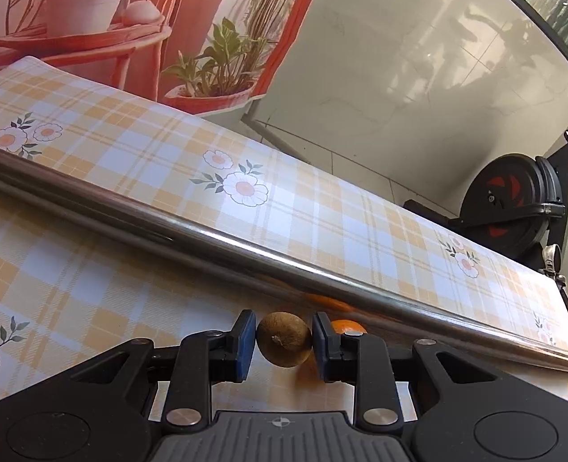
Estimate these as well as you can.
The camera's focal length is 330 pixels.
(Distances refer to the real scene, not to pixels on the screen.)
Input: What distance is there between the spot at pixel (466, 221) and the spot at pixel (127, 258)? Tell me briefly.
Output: Roughly 52.3 inches in a straight line.
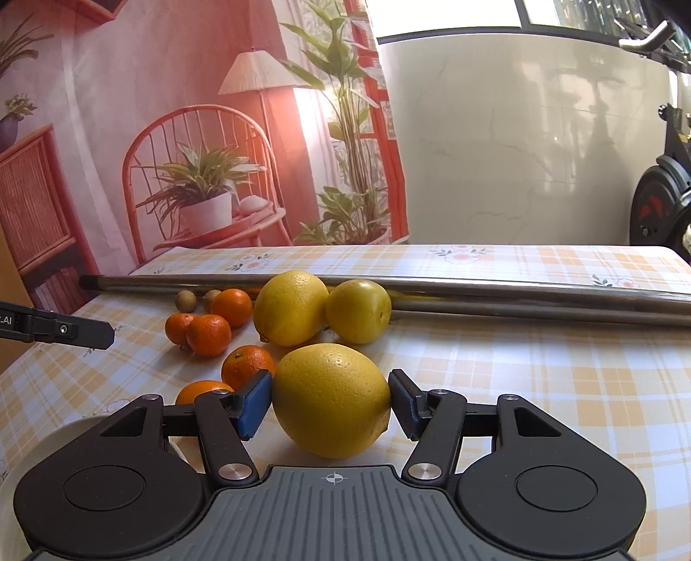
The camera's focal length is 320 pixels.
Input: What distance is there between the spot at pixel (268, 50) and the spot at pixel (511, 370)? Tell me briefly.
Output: Roughly 36.8 inches in a straight line.
